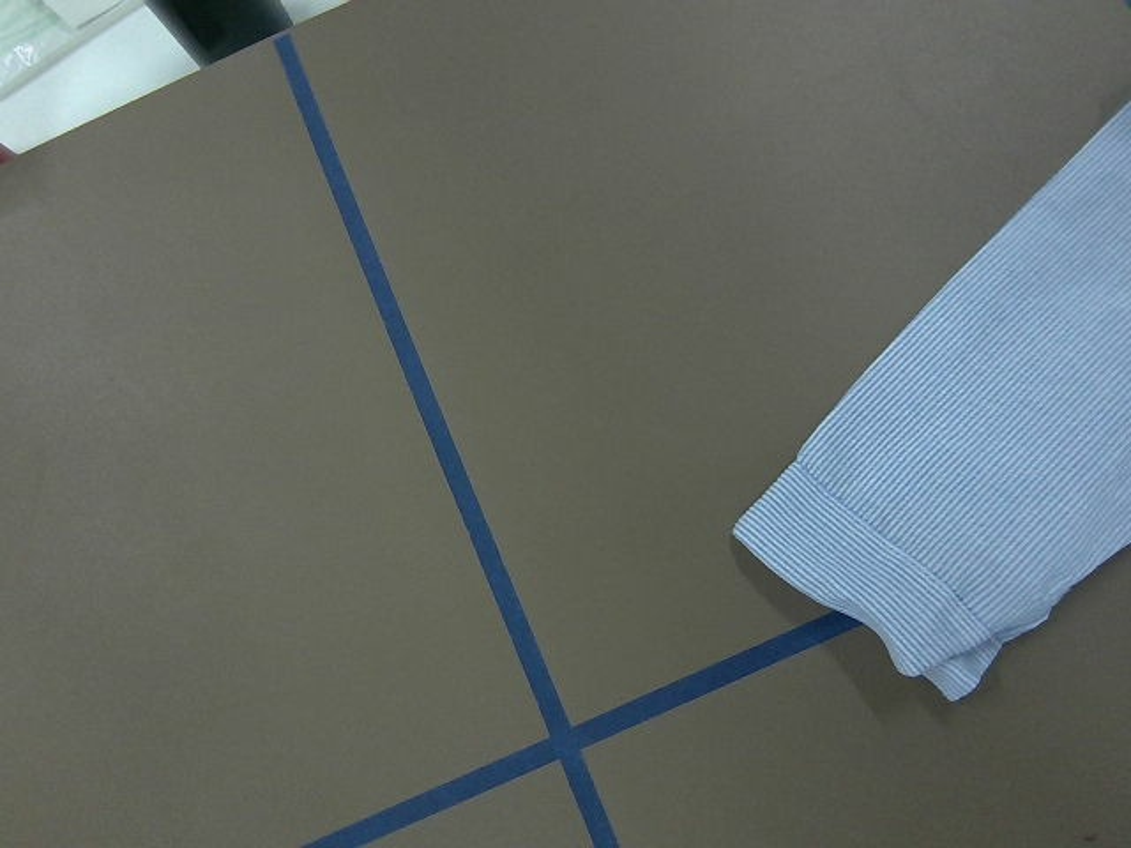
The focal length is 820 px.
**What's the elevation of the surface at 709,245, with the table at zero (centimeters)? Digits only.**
0.0

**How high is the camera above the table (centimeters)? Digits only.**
38.0

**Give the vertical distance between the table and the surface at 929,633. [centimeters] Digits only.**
2.4

